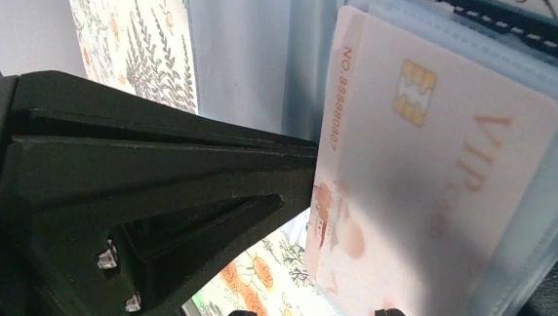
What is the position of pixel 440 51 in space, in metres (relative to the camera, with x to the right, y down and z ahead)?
(0.029, -0.019, 0.074)

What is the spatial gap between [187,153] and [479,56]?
6.7 cm

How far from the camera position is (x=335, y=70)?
0.326 ft

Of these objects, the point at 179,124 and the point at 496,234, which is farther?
the point at 179,124

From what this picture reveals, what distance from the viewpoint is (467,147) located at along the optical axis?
73mm

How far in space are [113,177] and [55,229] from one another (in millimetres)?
15

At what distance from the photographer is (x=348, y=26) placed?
9.2cm

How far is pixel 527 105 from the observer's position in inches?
2.46

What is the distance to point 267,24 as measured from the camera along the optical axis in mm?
127

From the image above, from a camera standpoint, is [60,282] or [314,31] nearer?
[60,282]

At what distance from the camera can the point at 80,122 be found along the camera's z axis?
0.341ft

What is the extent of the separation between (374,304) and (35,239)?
8.0 centimetres

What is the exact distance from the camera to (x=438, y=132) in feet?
0.26

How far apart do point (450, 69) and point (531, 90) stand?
0.01m

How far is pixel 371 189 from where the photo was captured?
9.9cm

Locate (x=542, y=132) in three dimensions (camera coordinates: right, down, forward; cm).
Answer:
(4.1, -0.4, 6.1)

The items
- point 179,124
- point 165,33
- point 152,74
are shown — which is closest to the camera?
point 179,124

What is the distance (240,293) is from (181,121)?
16.2cm

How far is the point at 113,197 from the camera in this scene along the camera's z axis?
3.48 inches

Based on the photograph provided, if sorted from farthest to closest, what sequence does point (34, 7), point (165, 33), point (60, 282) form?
point (34, 7)
point (165, 33)
point (60, 282)

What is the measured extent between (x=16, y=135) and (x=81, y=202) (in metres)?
0.03

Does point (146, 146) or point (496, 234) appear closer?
point (496, 234)

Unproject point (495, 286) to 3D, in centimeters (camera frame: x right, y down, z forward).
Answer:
(4.1, 2.4, 7.4)
